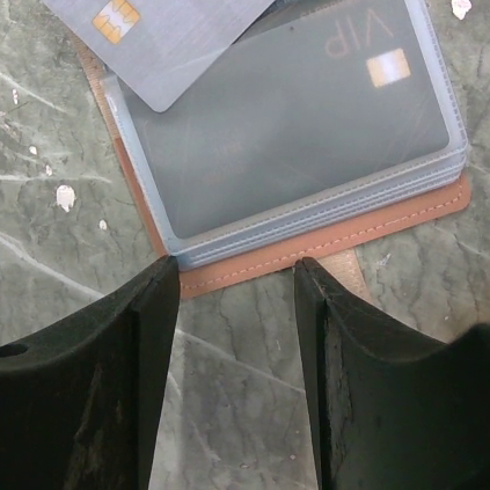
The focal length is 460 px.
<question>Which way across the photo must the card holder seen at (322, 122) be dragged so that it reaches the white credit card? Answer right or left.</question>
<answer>left</answer>
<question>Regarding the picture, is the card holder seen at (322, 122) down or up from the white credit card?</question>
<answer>down</answer>
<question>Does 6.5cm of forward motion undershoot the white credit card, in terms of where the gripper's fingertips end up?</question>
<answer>no</answer>
